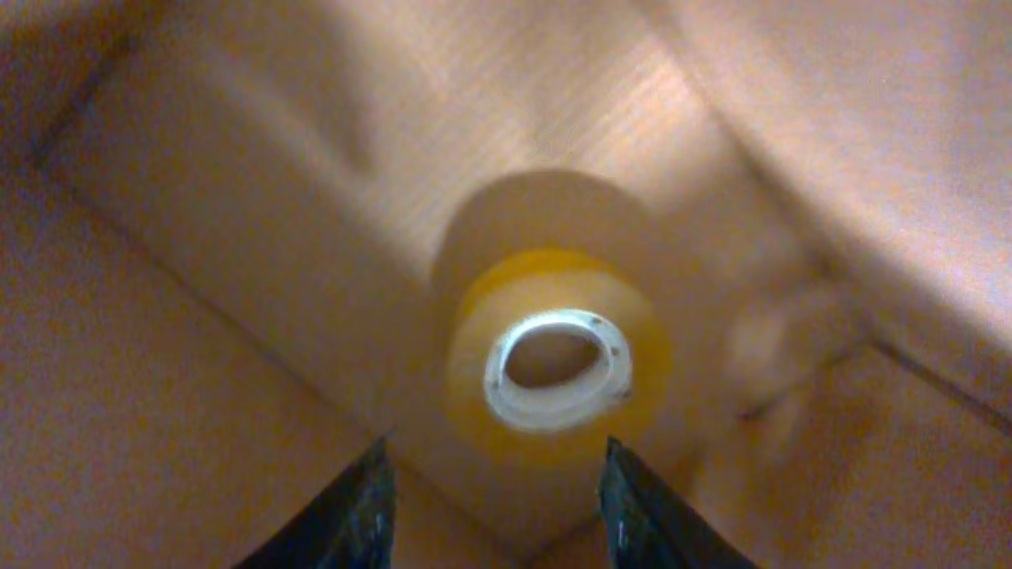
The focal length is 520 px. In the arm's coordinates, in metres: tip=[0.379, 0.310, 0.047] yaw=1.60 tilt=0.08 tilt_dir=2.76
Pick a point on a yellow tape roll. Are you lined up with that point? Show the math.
Yellow tape roll: pixel (546, 430)
Going straight down, the gripper lands at: (496, 357)
Gap right in the picture ≈ 0.014 m
Gap up in the picture ≈ -0.024 m
Picture right, in the arm's axes = (cos(yaw), sin(yaw)) = (cos(1.60), sin(1.60)) = (-0.029, 1.000)
Picture up, in the arm's axes = (-sin(yaw), cos(yaw)) = (-1.000, -0.029)
Move = gap right × picture right + gap up × picture up = 0.014 × (-0.029, 1.000) + (-0.024) × (-1.000, -0.029) = (0.024, 0.015) m
Target = tip + move = (0.379, 0.310) + (0.024, 0.015) = (0.403, 0.325) m
Distance to move = √(0.024² + 0.015²) = 0.028 m
Lined up (within 0.02 m)? 0.028 ≥ 0.02, so no
